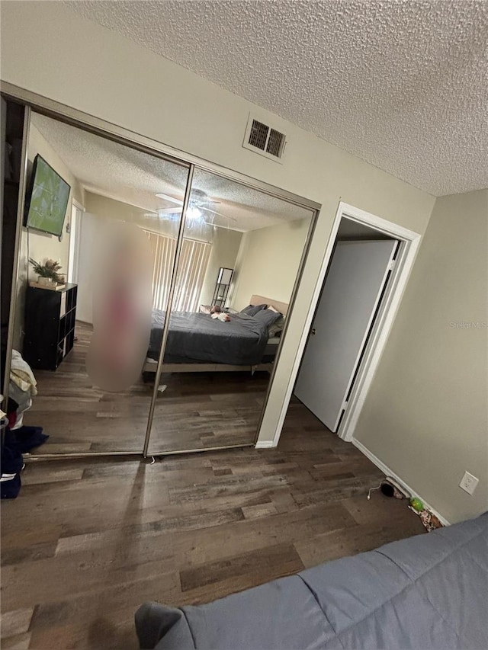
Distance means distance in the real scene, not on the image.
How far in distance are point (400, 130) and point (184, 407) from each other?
2779 millimetres

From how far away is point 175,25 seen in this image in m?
1.14

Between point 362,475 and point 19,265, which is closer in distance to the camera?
point 19,265

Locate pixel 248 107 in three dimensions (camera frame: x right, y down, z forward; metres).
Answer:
(0.03, -1.34, 1.53)

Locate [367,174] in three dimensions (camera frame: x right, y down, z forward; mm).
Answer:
(965, -1170, 1938)

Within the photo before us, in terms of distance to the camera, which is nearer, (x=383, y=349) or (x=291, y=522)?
(x=291, y=522)

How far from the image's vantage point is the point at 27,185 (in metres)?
1.39

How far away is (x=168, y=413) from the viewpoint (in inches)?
95.2

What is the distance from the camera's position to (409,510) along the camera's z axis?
77.2 inches

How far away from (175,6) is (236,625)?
7.30 ft

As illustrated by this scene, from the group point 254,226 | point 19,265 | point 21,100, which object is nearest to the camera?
point 21,100

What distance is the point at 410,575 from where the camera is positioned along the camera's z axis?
2.97 ft

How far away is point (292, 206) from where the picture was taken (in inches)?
74.7

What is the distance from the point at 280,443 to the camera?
245 centimetres

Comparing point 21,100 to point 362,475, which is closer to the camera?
point 21,100

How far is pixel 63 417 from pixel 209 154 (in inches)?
88.5

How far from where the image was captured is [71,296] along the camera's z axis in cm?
183

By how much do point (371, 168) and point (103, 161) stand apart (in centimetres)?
194

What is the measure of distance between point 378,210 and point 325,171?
58 cm

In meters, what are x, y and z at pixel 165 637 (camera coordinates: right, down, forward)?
(-0.20, 0.79, 0.63)

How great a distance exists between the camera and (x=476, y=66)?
1053 mm

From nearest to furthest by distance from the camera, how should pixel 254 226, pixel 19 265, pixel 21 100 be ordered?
pixel 21 100 → pixel 19 265 → pixel 254 226

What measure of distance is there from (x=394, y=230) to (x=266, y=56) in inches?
63.1
